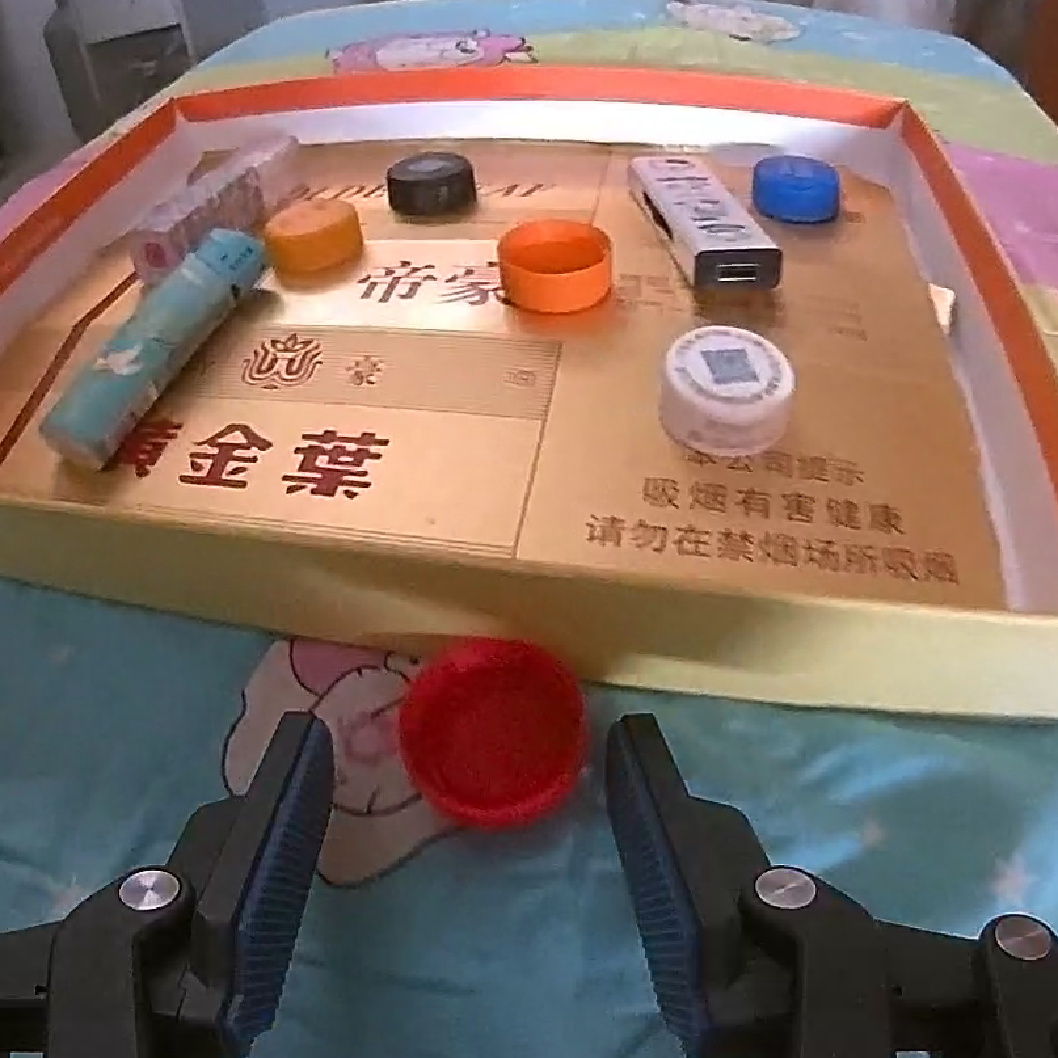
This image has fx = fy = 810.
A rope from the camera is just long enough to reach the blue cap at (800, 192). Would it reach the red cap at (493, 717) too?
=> yes
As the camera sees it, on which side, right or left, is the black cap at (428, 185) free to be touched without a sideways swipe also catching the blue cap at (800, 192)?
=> left
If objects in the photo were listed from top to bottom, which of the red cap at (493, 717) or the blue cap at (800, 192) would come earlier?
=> the blue cap
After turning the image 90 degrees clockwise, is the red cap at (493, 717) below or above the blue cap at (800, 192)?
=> above
